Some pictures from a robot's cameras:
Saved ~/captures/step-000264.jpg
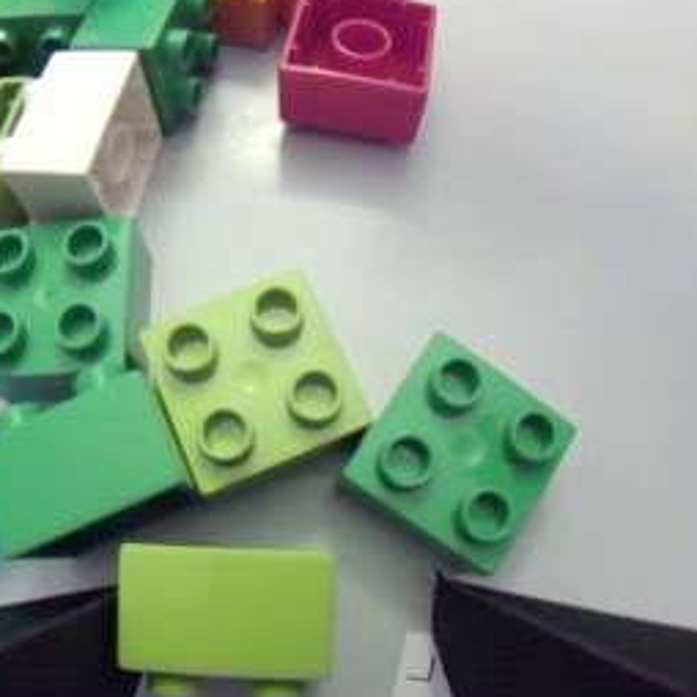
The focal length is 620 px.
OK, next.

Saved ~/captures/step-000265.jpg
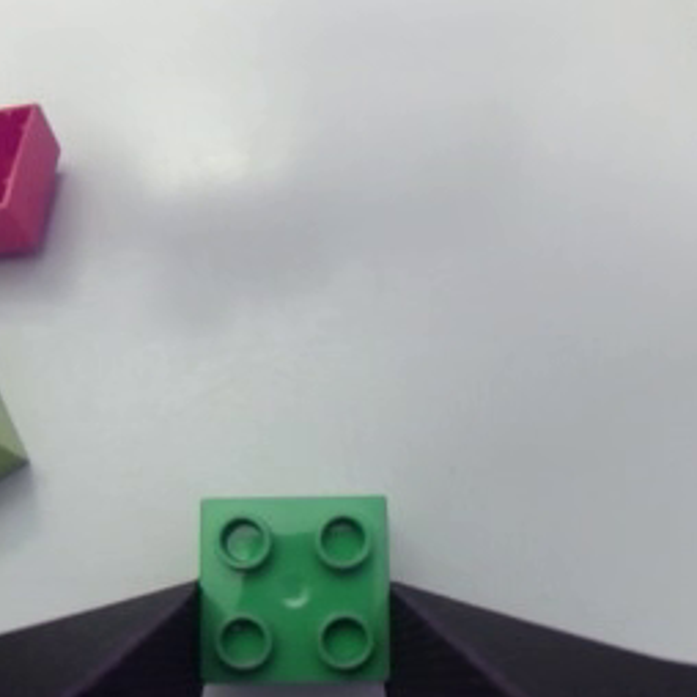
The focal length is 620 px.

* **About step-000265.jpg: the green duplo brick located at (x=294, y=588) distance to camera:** 101 millimeters
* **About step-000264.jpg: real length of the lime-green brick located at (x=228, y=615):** 30 millimeters
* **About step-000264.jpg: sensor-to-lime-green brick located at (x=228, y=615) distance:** 83 millimeters
